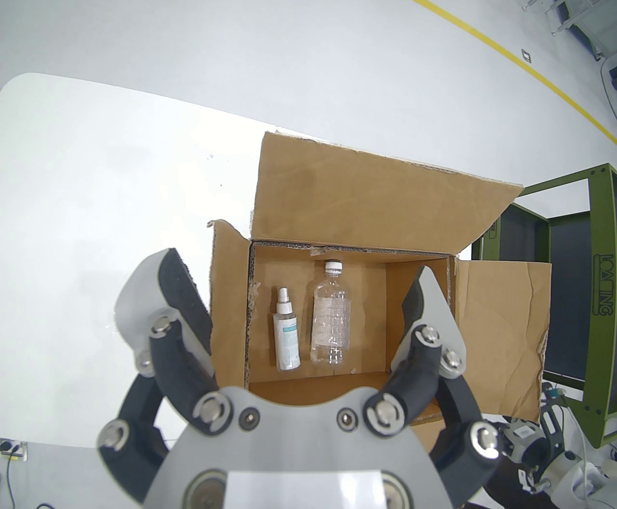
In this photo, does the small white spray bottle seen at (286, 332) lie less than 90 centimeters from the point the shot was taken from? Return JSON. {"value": true}
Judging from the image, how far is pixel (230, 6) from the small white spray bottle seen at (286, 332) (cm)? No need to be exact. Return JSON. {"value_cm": 155}
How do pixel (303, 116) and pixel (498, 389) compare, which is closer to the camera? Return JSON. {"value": "pixel (498, 389)"}
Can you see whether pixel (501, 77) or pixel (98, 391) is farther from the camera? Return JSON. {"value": "pixel (501, 77)"}
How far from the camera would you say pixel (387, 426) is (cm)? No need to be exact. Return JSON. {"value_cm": 5}
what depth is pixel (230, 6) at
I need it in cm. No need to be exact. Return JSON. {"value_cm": 105}
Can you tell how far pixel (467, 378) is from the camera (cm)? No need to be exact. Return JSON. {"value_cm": 32}
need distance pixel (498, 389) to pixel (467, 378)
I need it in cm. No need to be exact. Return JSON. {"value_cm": 4}
